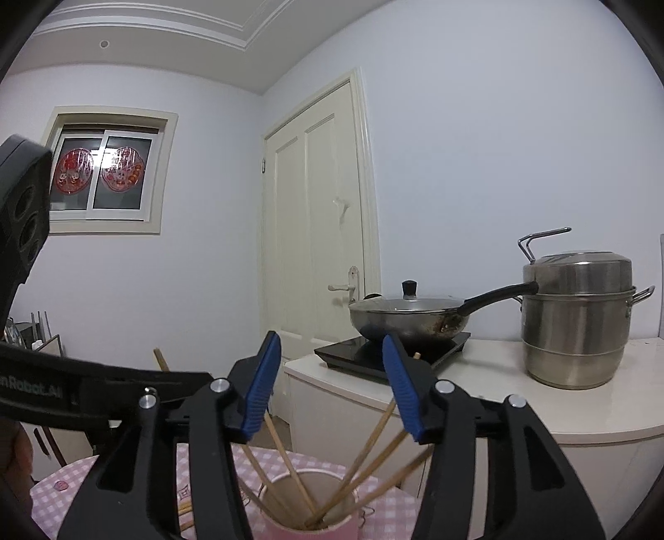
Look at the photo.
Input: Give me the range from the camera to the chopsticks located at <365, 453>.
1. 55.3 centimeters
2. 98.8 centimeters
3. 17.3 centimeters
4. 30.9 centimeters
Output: 3. 17.3 centimeters
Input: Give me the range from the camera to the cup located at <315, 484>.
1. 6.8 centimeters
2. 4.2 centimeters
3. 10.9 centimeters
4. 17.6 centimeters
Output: 4. 17.6 centimeters
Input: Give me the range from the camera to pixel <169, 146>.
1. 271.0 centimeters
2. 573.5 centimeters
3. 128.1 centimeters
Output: 3. 128.1 centimeters
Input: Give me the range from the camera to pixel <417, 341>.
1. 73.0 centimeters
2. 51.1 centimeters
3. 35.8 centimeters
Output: 2. 51.1 centimeters
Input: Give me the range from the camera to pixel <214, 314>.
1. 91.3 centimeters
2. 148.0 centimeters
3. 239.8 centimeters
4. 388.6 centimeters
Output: 2. 148.0 centimeters
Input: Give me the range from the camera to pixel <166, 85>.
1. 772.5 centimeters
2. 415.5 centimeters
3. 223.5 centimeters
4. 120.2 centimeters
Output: 4. 120.2 centimeters
